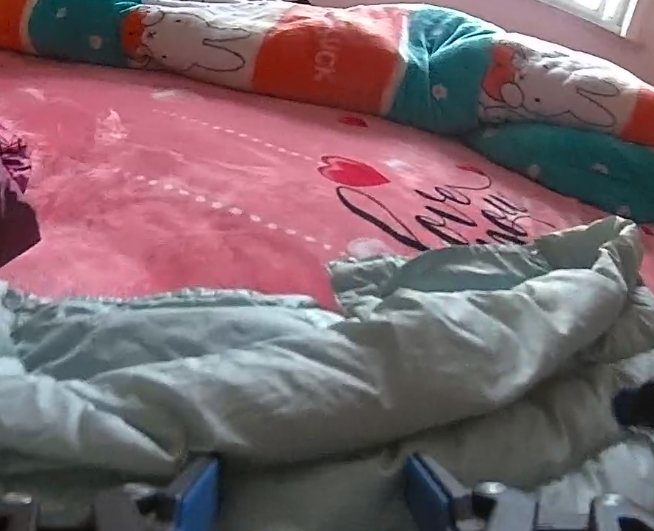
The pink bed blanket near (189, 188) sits 46.8 cm from the camera.
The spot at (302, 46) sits 79.8 cm from the camera.
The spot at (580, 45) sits 182.1 cm from the camera.
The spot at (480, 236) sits 50.8 cm from the camera.
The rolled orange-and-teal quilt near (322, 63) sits 79.8 cm from the camera.
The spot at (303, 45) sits 79.9 cm from the camera.
